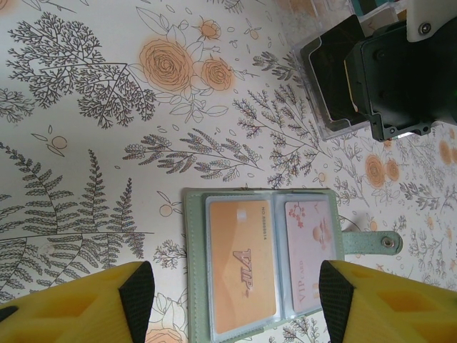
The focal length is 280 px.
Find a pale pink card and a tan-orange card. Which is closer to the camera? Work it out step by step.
Pale pink card: at (308, 218), depth ≈ 24.0 cm
Tan-orange card: at (240, 224), depth ≈ 20.2 cm
Depths: 20.2 < 24.0
Answer: tan-orange card
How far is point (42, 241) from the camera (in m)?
0.144
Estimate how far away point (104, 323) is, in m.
0.061
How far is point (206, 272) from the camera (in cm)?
18.5
